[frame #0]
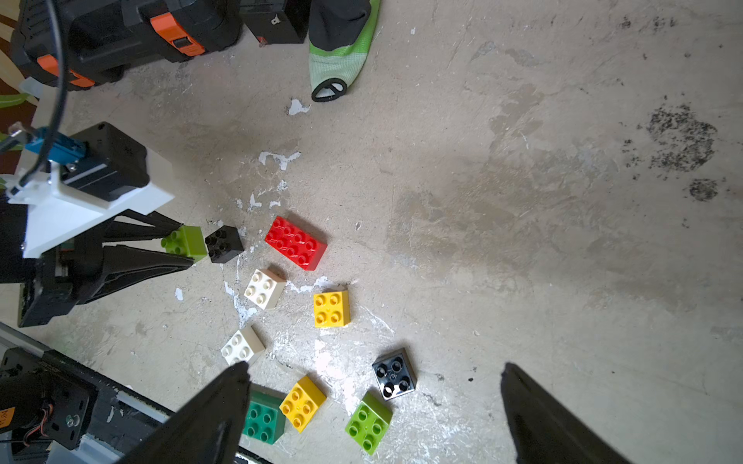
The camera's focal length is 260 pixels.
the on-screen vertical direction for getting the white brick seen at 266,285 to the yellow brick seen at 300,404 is down
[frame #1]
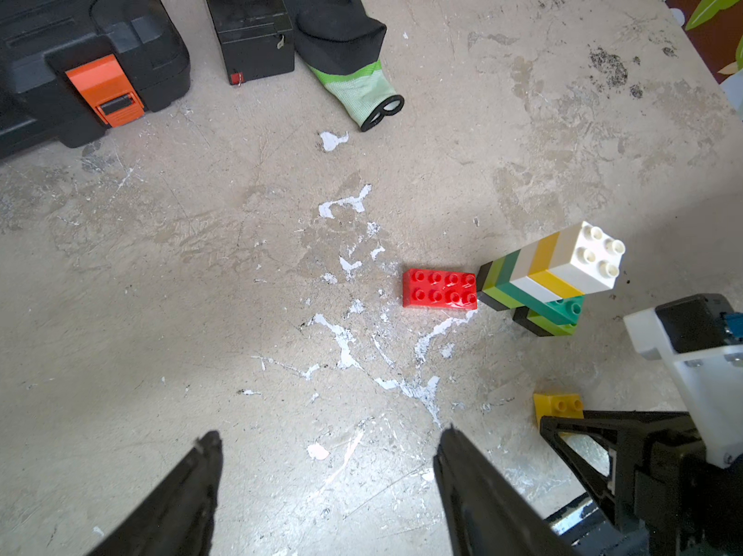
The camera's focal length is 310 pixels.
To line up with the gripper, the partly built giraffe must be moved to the left in this image.
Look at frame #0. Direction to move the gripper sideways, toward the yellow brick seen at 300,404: left.
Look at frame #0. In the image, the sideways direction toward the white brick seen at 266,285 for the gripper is left.
